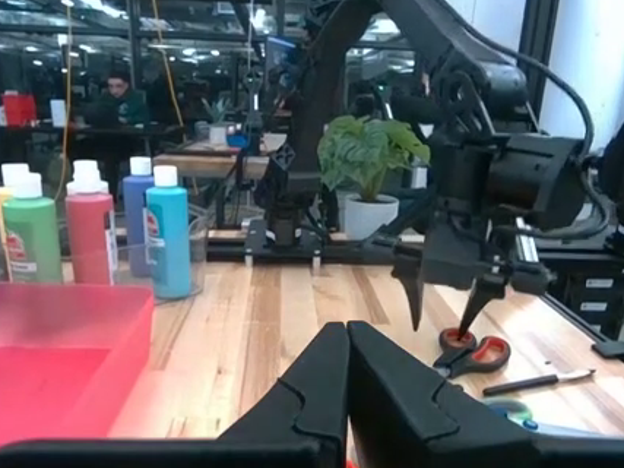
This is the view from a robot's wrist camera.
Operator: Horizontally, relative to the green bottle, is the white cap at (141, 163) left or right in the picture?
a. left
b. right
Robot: b
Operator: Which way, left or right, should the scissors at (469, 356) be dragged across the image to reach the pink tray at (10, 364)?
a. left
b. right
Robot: a
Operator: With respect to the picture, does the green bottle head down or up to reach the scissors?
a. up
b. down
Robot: b
